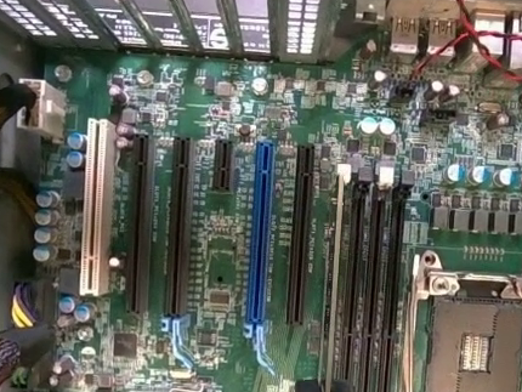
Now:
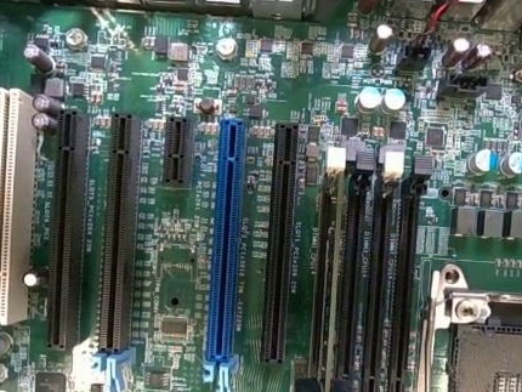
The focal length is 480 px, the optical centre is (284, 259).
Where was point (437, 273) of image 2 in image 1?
[419, 257]
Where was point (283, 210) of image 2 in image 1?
[303, 210]
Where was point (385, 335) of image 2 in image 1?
[379, 304]
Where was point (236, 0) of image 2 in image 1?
[266, 48]
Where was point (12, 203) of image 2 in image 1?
[102, 205]
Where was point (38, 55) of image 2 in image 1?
[119, 93]
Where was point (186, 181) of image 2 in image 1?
[230, 188]
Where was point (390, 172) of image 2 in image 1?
[383, 182]
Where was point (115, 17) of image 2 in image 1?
[174, 62]
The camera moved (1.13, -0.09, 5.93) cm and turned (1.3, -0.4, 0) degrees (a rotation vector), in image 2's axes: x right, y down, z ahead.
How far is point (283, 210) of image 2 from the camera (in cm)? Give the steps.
In image 1: (303, 210)
Lens distortion: small
Without the rotation = (303, 210) rotated by (-1.3, 0.4, 0) degrees = (306, 221)
Parallax in x = 306 − 283 = 23 px
Pixels from centre = 306 − 284 = 22 px
Depth = (focal length × move right − pixels from centre × move ahead) ÷ parallax = (480 × 1.13 − 22 × 5.93) ÷ 23 = (542.4 − 130.46) ÷ 23 = 411.94 ÷ 23 = 17.9 cm
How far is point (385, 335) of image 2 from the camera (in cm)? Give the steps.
In image 1: (379, 304)
Lens distortion: small
Without the rotation = (379, 304) rotated by (-1.3, 0.4, 0) degrees = (383, 315)
Parallax in y = 315 − 335 = -20 px
Pixels from centre = 315 − 259 = 56 px
Depth = (focal length × move down − pixels from centre × move ahead) ÷ parallax = (480 × (-0.09) − 56 × 5.93) ÷ (-20) = (-43.2 − 332.08) ÷ (-20) = -375.28 ÷ (-20) = 18.8 cm
